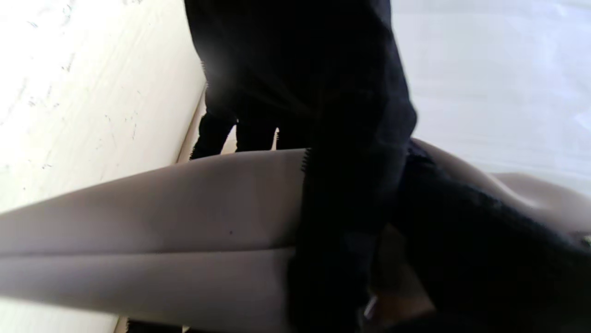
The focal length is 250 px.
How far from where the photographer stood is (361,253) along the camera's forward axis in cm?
6.2

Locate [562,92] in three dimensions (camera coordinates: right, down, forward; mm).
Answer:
(479, -127, 426)

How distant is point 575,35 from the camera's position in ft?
1.467

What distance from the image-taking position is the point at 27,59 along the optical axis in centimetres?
20.1

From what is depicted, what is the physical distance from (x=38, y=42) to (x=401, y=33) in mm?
548

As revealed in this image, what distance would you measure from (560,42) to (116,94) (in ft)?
2.407

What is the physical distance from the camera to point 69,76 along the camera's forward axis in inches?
9.41

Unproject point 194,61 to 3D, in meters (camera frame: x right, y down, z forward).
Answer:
(-0.164, -0.188, 0.456)

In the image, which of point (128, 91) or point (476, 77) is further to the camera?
point (476, 77)

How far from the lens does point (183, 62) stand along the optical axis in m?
0.424

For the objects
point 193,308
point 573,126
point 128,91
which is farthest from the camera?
point 573,126

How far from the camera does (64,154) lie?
0.252 metres

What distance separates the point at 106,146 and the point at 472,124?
558 mm

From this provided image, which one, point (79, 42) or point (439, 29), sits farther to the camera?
point (439, 29)

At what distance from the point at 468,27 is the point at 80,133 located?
2.138 feet

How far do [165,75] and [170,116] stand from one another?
6.6cm

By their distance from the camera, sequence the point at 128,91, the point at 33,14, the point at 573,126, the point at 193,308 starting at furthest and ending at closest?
the point at 573,126, the point at 128,91, the point at 33,14, the point at 193,308

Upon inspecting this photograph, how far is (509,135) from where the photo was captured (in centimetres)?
42.0

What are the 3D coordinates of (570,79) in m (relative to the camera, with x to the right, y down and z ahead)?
(0.499, -0.150, 0.430)

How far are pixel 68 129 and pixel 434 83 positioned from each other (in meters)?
0.548

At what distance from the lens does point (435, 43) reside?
0.481 metres

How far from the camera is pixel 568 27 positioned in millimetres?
453
